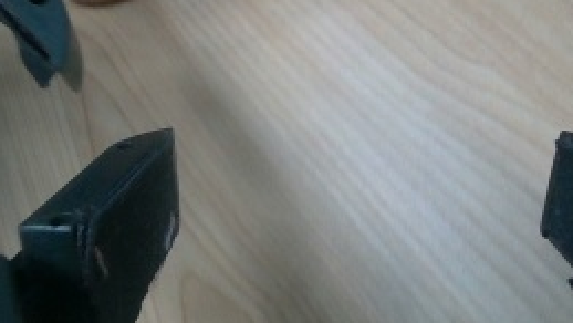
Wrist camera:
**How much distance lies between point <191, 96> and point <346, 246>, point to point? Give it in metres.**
0.087 m

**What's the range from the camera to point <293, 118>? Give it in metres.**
0.177 m

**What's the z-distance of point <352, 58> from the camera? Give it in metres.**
0.190 m

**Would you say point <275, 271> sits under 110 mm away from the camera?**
no

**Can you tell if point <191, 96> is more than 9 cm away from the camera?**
yes

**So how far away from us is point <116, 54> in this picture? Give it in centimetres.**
21.1 cm

